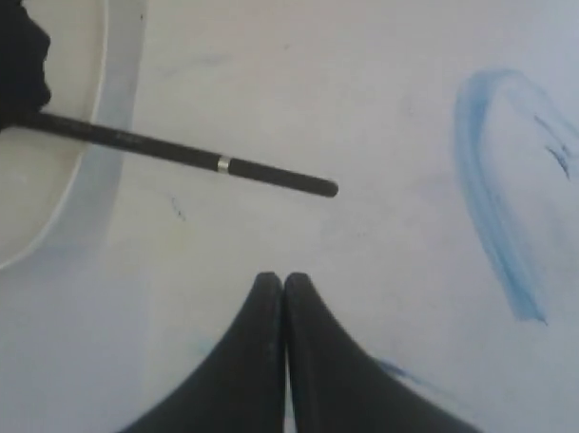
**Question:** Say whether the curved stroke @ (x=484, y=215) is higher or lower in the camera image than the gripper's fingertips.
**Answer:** Higher.

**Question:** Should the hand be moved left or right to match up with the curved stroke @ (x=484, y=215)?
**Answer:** Right.

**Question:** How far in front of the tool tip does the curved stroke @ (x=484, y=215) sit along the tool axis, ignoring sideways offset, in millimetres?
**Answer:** 135 mm.

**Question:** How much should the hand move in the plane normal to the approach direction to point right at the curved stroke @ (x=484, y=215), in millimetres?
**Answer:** Right: 116 mm, then down: 33 mm.

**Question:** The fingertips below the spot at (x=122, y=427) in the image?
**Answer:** No.

